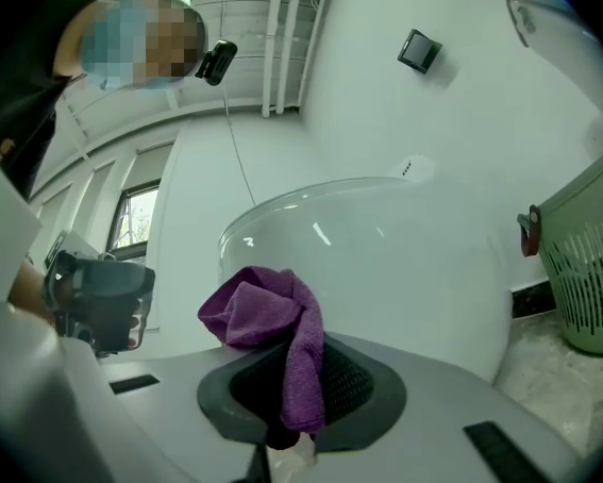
[request] Give me the depth of the surface at column 199, row 129. Measure in cm.
[reply] 156
[request] How far from the camera would you say the purple cloth at column 270, row 318 is? Measure in cm.
[reply] 10
[request] Of the two, the surface at column 294, row 120 and the surface at column 335, row 154, which is closest to the camera?
[reply] surface at column 335, row 154
[request] please estimate depth for the surface at column 212, row 253
Measure in cm.
[reply] 96
[request] Is the surface at column 262, row 169 farther from the camera than the surface at column 253, row 130, or is it the other way around?
[reply] surface at column 253, row 130
[request] How much distance separates the camera from the surface at column 202, row 242? Measure in cm.
[reply] 99
